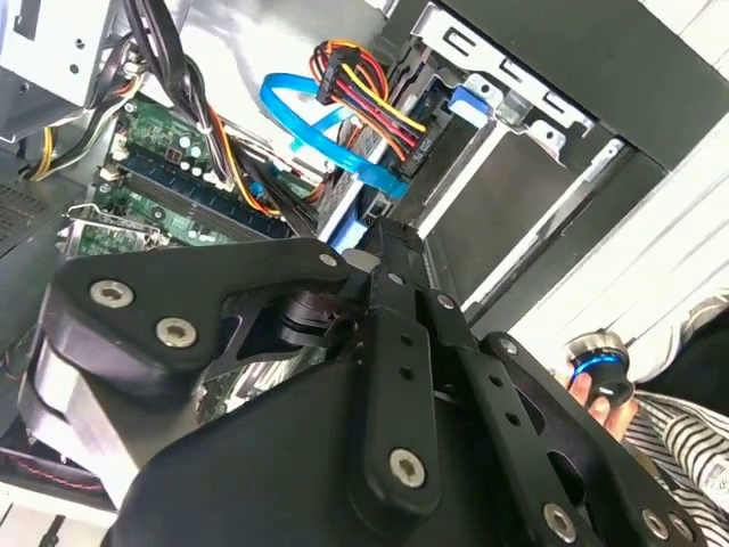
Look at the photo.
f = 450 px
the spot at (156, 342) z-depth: 0.067 metres
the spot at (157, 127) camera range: 0.328 metres
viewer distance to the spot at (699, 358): 0.675 metres
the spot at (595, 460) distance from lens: 0.092 metres
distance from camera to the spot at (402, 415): 0.071 metres
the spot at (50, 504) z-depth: 0.318 metres
